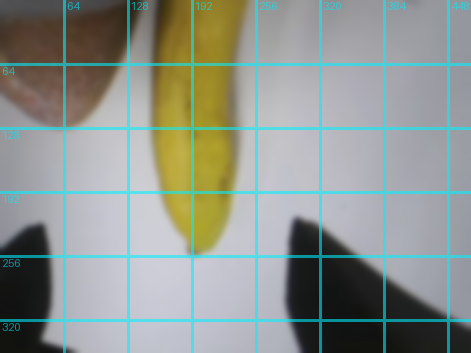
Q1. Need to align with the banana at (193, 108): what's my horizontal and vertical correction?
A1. Right 0.5 inches / up 0.5 inches

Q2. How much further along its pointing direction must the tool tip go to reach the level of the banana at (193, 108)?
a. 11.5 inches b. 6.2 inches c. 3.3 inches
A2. c

